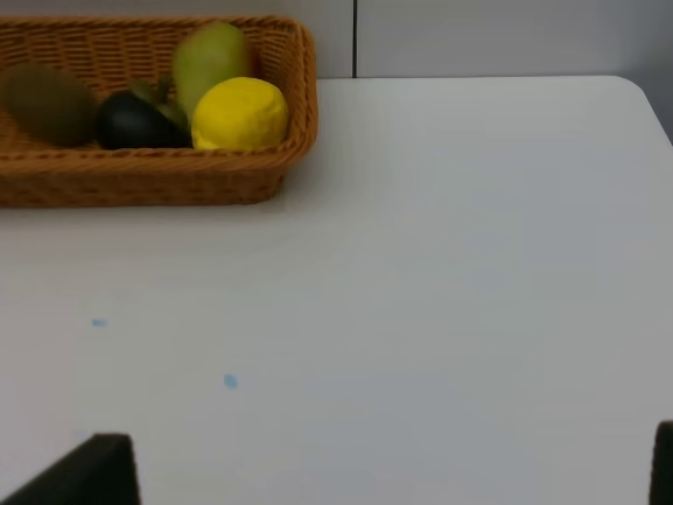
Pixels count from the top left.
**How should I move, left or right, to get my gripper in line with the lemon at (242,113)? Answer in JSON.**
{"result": "left"}

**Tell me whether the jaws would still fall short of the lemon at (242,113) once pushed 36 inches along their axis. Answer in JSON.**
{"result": false}

